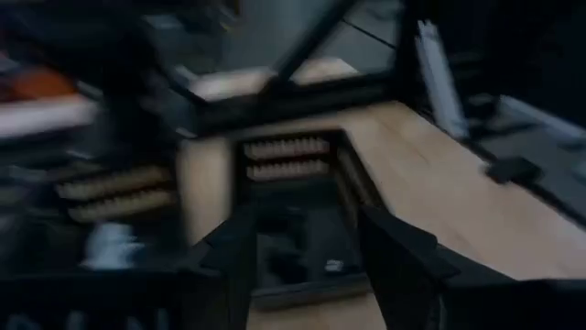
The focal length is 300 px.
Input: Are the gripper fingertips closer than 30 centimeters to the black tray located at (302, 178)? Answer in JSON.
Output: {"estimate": true}
